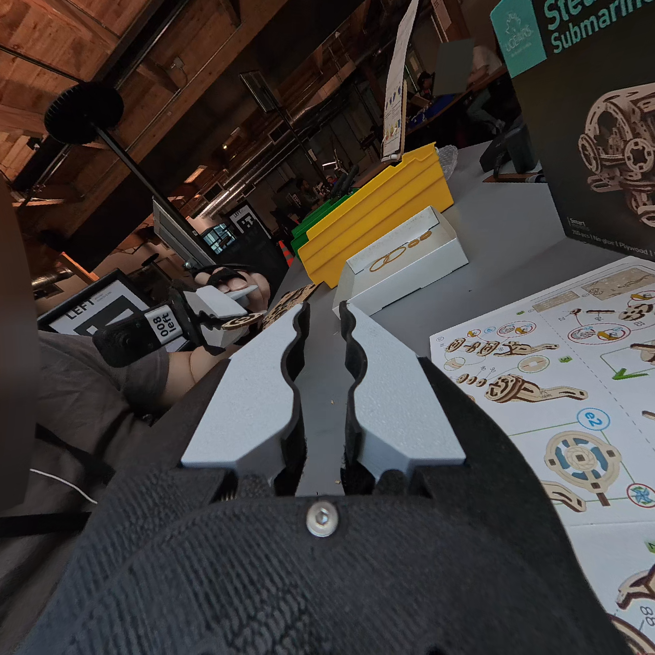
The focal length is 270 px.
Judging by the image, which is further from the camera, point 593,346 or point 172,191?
point 172,191

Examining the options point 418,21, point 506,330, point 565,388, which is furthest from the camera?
point 418,21

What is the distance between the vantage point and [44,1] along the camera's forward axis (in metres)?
2.09

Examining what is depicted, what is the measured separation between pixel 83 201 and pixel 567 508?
21.415 feet

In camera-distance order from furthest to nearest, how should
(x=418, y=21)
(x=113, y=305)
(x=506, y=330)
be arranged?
(x=418, y=21), (x=113, y=305), (x=506, y=330)

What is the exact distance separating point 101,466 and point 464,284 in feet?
1.46

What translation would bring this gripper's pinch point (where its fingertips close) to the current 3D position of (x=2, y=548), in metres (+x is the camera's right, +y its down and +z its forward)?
(-0.270, 0.198, 0.077)

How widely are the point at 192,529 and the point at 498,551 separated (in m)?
0.05

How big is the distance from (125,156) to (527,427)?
2.09 m

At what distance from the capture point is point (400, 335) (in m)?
0.28

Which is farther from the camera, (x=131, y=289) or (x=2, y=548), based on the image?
(x=131, y=289)

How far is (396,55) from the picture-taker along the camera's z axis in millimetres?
1026

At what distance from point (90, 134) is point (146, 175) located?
0.38 m

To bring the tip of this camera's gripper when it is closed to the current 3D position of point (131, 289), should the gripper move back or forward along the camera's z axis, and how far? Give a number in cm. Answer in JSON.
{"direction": "forward", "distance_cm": 67.1}

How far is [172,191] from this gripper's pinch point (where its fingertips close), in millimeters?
5877

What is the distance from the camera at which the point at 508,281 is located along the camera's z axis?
24.2cm

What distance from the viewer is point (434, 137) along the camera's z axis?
3.85 meters

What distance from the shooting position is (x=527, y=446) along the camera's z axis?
0.12 metres

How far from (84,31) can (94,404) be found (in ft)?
12.78

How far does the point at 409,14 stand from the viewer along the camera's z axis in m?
0.90

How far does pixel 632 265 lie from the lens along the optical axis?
17.6 centimetres

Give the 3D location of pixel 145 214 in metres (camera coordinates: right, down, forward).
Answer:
(-3.203, -1.992, 4.827)

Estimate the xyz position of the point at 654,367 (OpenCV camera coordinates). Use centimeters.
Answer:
(13.8, 1.7, 11.6)

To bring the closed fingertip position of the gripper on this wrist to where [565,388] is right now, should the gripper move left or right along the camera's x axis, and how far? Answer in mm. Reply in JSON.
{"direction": "right", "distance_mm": 116}

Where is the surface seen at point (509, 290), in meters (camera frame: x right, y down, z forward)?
(0.154, -0.032, 0.233)

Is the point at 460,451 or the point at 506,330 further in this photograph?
the point at 506,330

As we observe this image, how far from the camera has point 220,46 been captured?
11.920ft
